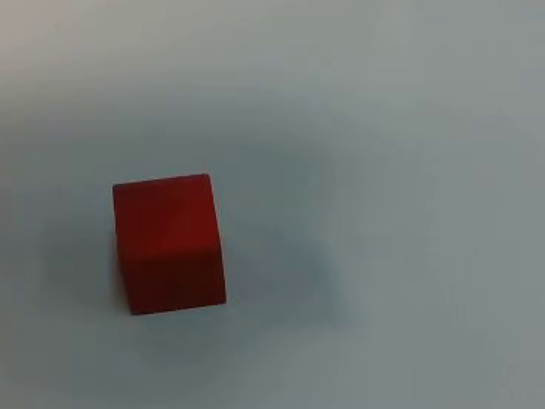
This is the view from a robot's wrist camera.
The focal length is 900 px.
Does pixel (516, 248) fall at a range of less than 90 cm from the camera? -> Yes
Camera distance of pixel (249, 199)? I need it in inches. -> I'd estimate 19.9 in.
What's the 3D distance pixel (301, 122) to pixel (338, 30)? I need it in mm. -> roughly 90 mm
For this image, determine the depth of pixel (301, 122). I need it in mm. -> The camera is 547 mm from pixel (301, 122).
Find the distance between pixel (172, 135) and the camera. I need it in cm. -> Somewhere near 54.1 cm.
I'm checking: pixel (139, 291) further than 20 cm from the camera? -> Yes
